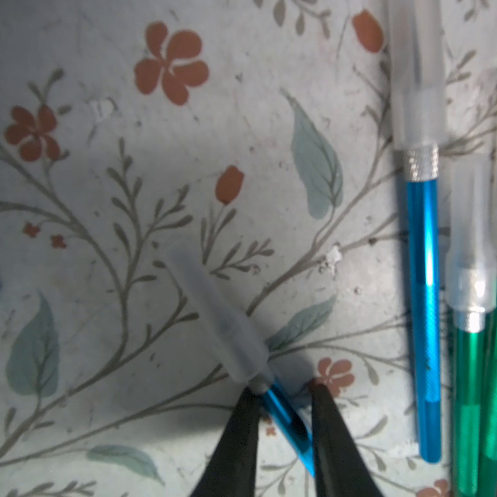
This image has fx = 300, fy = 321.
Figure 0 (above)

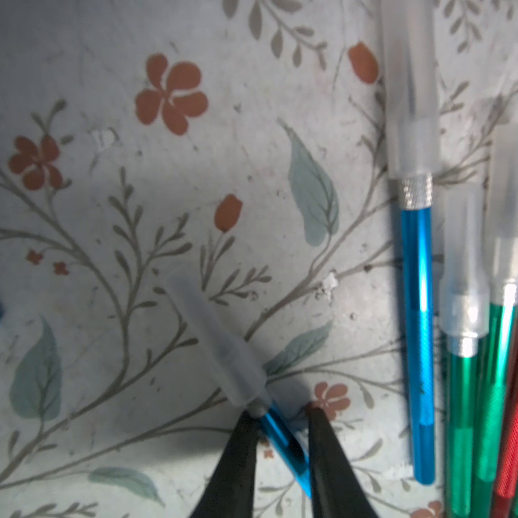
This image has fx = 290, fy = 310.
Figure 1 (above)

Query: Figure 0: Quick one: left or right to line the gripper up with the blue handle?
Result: right
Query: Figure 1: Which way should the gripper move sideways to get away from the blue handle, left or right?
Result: left
